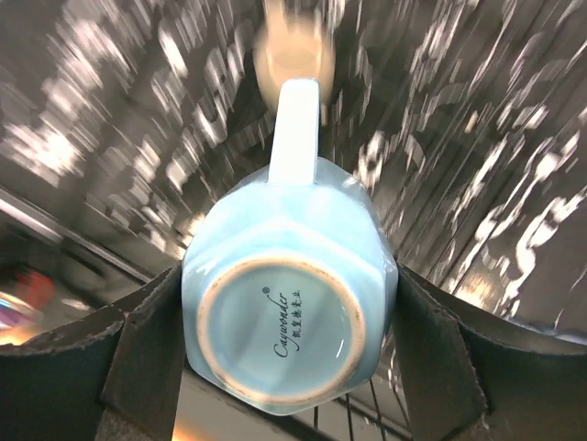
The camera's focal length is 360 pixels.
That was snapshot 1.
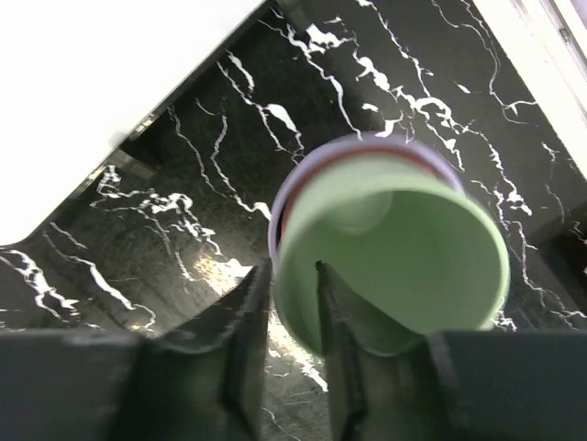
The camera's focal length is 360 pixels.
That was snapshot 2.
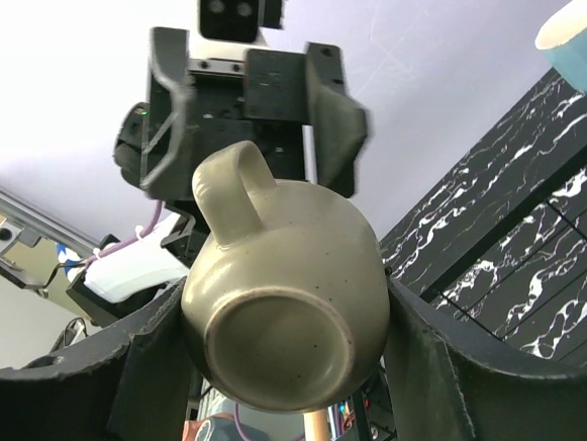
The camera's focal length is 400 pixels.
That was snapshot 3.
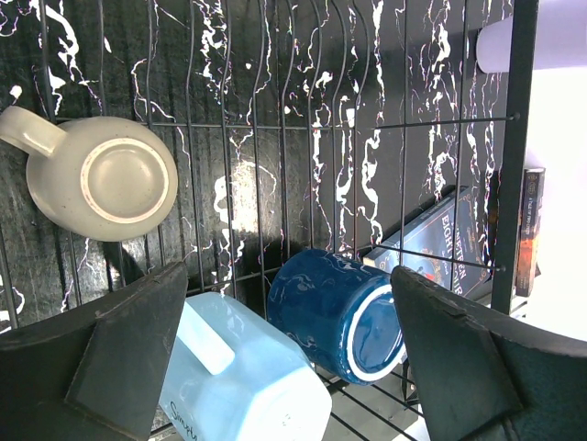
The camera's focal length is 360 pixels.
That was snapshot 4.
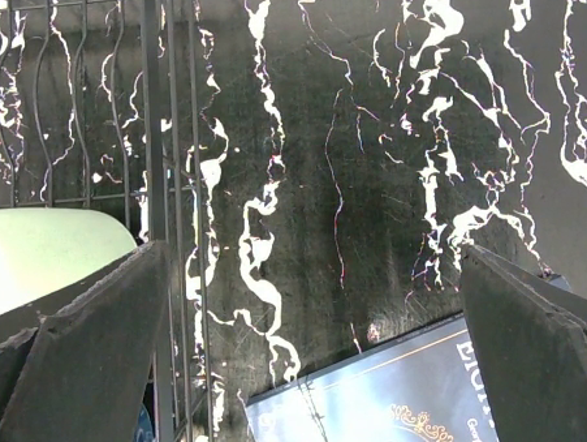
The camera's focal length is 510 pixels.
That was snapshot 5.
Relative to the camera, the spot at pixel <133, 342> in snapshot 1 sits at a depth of 8.3 cm.
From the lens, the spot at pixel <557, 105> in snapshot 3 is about 58.3 cm away.
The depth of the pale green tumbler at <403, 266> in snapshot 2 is 19.7 cm.
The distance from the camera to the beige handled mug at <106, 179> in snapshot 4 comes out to 16.1 cm.
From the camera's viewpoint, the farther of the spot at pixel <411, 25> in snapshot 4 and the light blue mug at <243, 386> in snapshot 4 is the spot at pixel <411, 25> in snapshot 4.
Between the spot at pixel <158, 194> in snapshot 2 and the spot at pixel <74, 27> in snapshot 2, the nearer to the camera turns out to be the spot at pixel <74, 27> in snapshot 2.
